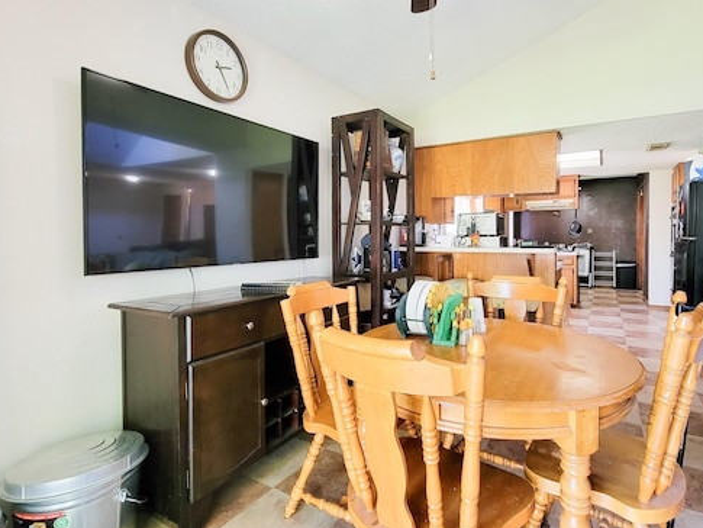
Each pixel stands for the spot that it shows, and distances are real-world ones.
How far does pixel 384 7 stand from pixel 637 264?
7935 mm

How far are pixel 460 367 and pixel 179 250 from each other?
160cm

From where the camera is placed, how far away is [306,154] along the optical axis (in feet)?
8.75

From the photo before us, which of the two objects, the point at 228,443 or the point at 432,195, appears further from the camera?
the point at 432,195

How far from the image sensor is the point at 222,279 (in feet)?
7.52

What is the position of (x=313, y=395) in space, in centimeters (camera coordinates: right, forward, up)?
(-14, 160, -52)

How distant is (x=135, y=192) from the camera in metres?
1.76

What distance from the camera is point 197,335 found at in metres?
1.60

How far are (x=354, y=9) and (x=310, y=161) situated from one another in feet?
3.20

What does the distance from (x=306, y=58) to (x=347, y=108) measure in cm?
60

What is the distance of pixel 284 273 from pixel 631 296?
273 inches

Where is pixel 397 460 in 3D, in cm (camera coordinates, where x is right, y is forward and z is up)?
(11, 88, -44)

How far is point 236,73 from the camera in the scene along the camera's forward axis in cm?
233

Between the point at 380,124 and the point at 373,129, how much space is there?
0.22 feet

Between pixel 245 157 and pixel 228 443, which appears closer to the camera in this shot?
pixel 228 443

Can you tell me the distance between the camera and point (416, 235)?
4.19 meters

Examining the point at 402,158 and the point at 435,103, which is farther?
the point at 435,103

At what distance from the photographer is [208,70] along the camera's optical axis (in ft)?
7.15

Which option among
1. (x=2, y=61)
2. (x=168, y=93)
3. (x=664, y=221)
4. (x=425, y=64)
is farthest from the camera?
(x=664, y=221)

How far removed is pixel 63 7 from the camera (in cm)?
167

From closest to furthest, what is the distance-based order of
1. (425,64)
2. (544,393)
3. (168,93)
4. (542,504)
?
(544,393) < (542,504) < (168,93) < (425,64)

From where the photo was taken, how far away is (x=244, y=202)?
2260 millimetres

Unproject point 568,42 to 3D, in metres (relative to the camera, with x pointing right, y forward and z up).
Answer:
(1.85, 3.09, 1.88)
